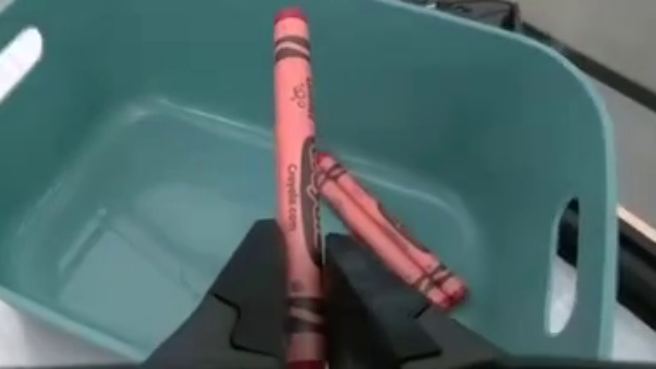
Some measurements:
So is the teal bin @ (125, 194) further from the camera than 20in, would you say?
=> No
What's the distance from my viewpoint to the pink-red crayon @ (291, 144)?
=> 4.3in
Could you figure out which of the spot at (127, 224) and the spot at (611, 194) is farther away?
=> The spot at (127, 224)
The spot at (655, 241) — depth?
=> 9.5in
